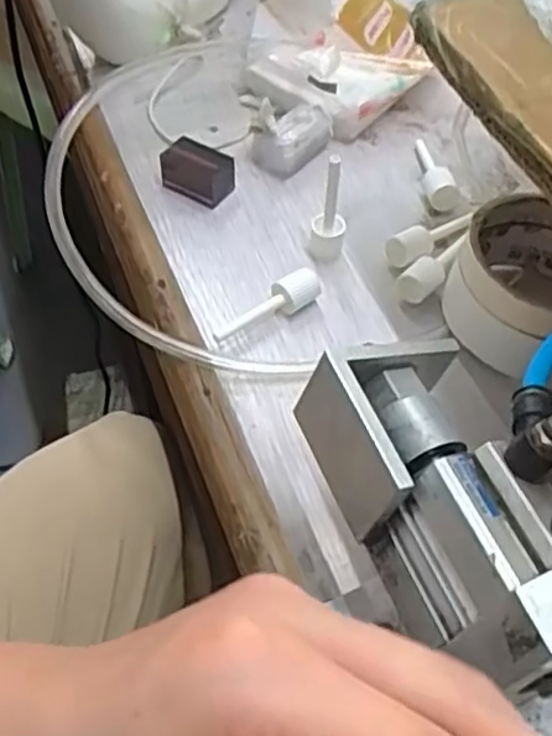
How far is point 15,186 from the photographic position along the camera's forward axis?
4.267 ft

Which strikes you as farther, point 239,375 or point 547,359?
point 239,375

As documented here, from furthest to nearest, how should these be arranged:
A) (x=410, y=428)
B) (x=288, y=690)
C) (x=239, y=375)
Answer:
(x=239, y=375) → (x=410, y=428) → (x=288, y=690)

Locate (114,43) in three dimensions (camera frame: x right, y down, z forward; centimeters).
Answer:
(-11.3, -22.7, 54.3)

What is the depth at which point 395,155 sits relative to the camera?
495 millimetres

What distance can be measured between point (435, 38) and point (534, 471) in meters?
0.191

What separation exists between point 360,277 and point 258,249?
0.063 m

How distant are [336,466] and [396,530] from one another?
0.031 meters

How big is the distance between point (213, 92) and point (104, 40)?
0.085 m

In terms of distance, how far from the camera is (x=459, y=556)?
238 mm

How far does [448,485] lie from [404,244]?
209 millimetres

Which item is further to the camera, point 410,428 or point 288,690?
point 410,428

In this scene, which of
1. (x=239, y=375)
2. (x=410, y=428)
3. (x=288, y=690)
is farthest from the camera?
(x=239, y=375)

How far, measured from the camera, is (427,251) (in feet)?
1.393

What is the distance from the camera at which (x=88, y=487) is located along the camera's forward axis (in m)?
0.406

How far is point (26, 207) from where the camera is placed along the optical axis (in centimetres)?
137.6

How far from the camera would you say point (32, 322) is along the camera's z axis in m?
1.718

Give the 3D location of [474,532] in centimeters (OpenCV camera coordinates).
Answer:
(6.0, 4.9, 23.0)

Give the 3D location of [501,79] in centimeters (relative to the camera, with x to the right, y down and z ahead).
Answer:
(9.0, -11.4, 30.6)

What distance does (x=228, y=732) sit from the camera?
0.145 metres

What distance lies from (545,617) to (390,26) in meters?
0.421

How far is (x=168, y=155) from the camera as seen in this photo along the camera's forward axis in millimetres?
463
